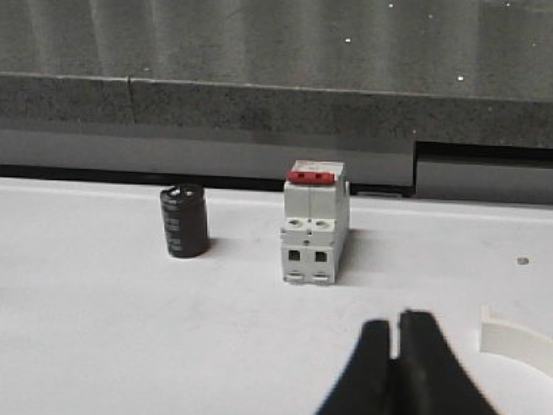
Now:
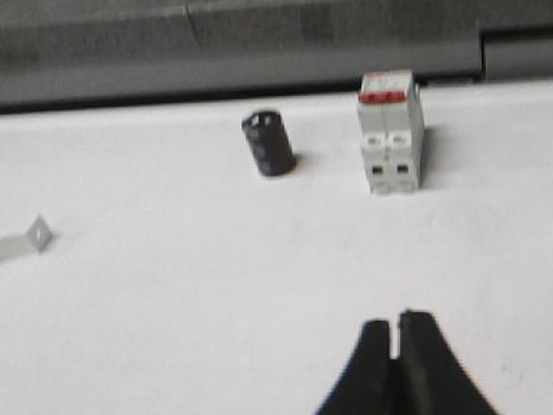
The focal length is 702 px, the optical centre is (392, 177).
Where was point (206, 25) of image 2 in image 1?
[145, 97]
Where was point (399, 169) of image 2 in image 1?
[317, 256]
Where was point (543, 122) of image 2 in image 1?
[467, 236]
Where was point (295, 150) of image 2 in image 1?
[211, 234]
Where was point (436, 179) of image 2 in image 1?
[353, 277]
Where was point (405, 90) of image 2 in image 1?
[335, 175]
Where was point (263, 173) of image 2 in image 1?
[173, 253]
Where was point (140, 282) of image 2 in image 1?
[10, 343]
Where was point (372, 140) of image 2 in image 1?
[293, 222]
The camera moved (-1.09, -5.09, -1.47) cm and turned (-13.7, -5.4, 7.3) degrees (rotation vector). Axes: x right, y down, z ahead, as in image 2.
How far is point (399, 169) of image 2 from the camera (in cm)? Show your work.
In image 1: (317, 256)
Lens distortion: small
Without the rotation = (317, 256) rotated by (13.7, 5.4, -7.3) degrees = (383, 92)
Shift in y = 92 - 169 = -77 px
Pixels from centre = 92 - 177 = -85 px
Depth = (focal length · move down - pixels from centre · move ahead) / shift = (702 · (-5.09) - (-85) · (-1.47)) / (-77) = (-3573.18 - 124.95) / (-77) = -3698.13 / (-77) = 48.0 cm
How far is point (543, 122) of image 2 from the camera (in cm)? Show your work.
In image 1: (467, 236)
Lens distortion: small
Without the rotation = (467, 236) rotated by (13.7, 5.4, -7.3) degrees = (532, 52)
Shift in y = 52 - 122 = -70 px
Pixels from centre = 52 - 177 = -125 px
Depth = (focal length · move down - pixels from centre · move ahead) / shift = (702 · (-5.09) - (-125) · (-1.47)) / (-70) = (-3573.18 - 183.75) / (-70) = -3756.93 / (-70) = 53.7 cm
